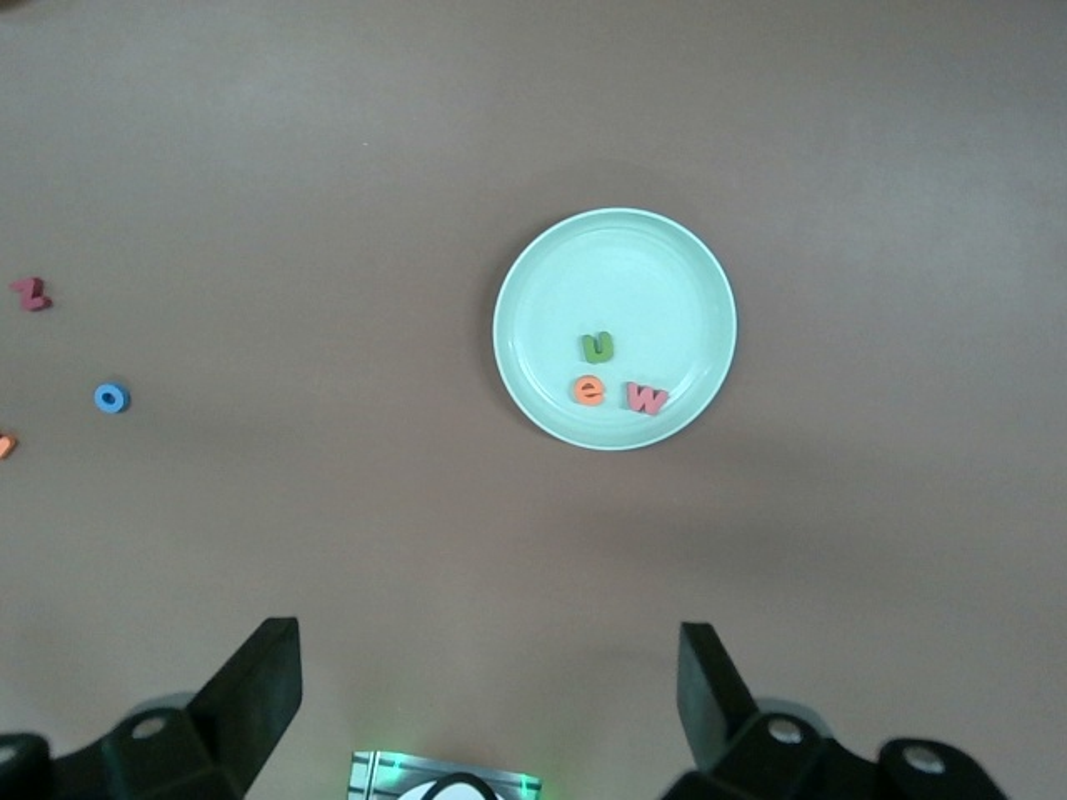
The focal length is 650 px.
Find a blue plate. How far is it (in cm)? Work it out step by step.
Pixel: (624, 274)
Edges: (494, 329), (736, 329)
Size in the image = 736 - 494 = 242 px
Real size ≈ 19.6 cm
Depth = focal length · real size / size in the image = 650 · 19.6 / 242 = 52.6 cm
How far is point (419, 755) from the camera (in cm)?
65.7
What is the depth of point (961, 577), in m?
0.605
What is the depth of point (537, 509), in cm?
58.7
